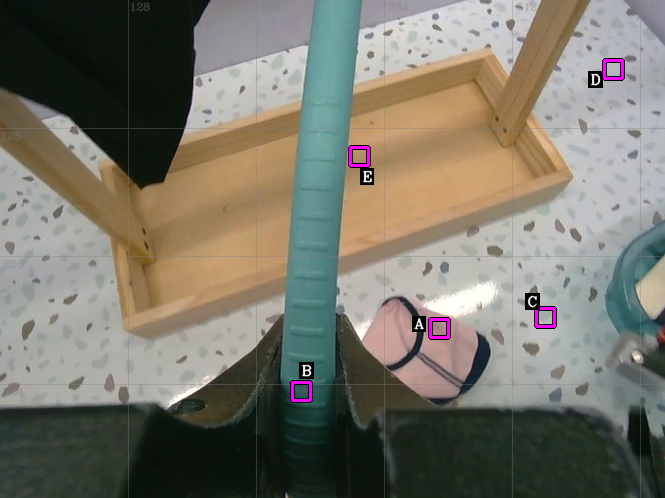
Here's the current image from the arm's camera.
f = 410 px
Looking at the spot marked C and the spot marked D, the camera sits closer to the spot marked C.
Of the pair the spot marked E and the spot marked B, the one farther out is the spot marked E.
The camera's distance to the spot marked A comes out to 487 mm.
